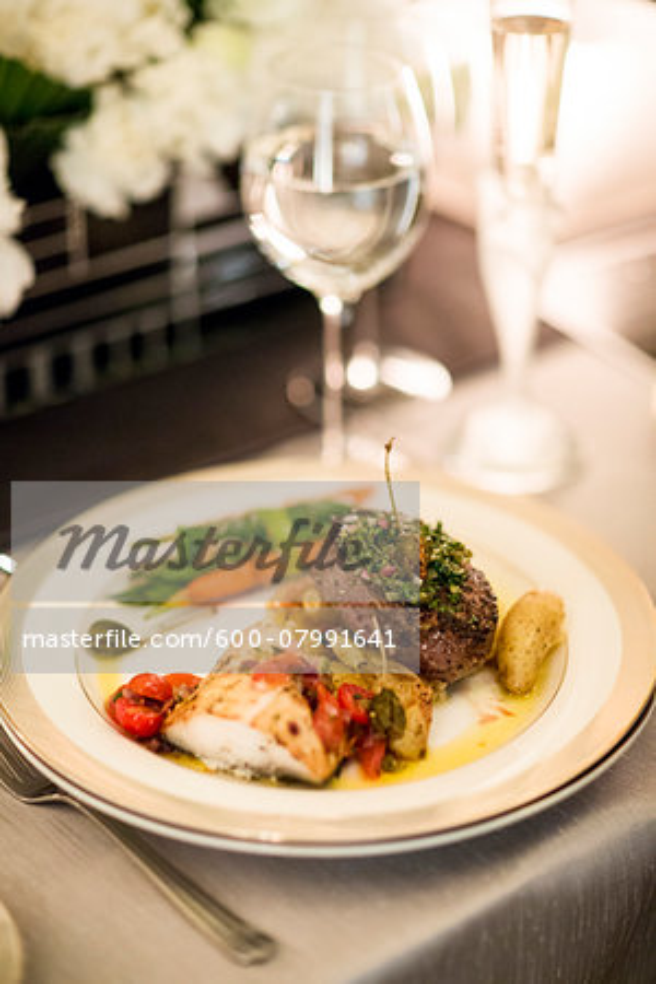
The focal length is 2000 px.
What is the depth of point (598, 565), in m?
0.916
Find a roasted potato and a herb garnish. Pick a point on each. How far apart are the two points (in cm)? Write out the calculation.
Roasted potato: pixel (528, 639), depth ≈ 85.8 cm
Herb garnish: pixel (442, 569), depth ≈ 86.7 cm
Difference in the image plane ≈ 4.7 cm
Depth difference = 86.7 - 85.8 = 0.9 cm
Straight-line distance = √(difference in the image plane² + depth difference²) = √(4.7² + 0.9²) = 4.8 cm
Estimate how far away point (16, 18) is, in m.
0.984
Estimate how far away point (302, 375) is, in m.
1.187
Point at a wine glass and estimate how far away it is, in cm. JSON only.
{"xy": [337, 186], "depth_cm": 102.8}
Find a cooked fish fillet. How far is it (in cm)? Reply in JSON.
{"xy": [250, 729], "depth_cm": 78.8}
